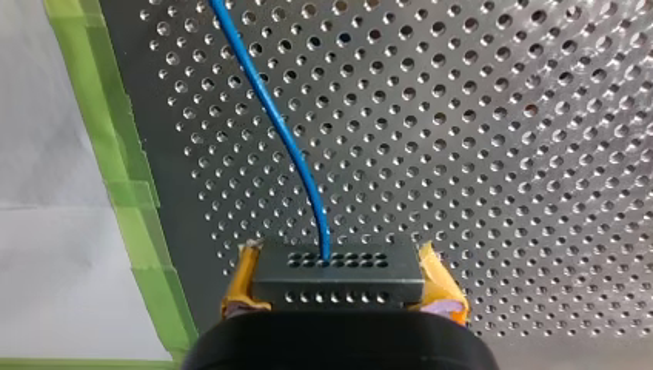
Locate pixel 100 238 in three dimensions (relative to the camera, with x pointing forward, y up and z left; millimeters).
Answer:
(420, -36, 205)

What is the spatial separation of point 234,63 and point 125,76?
82 millimetres

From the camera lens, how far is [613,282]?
38.0cm

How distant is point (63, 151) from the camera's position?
0.377 metres

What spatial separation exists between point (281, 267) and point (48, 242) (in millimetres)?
403

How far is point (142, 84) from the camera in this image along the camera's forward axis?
335 millimetres

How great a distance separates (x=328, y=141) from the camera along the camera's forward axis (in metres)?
0.343

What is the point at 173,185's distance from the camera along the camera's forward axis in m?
0.379

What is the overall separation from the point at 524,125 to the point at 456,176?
0.190 feet

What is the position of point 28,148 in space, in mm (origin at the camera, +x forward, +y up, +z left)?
(381, 40, 246)

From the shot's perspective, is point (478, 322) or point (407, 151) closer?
point (407, 151)

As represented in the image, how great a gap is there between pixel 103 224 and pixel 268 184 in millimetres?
160

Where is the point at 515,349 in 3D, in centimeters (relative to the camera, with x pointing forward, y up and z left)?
(43.0, -13.9, -17.2)

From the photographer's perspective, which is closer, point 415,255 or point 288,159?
point 415,255

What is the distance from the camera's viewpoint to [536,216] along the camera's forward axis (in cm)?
35.7

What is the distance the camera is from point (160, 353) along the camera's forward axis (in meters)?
0.498

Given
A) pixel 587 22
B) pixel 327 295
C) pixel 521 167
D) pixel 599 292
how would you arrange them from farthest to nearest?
pixel 599 292 > pixel 521 167 > pixel 587 22 > pixel 327 295

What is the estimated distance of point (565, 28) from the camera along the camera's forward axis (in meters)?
0.287

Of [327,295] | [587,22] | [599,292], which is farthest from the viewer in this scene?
[599,292]

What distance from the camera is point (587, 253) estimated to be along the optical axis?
1.211 ft

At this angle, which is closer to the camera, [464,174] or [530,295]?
[464,174]

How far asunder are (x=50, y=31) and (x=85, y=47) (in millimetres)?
26

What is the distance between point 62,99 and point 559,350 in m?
0.470
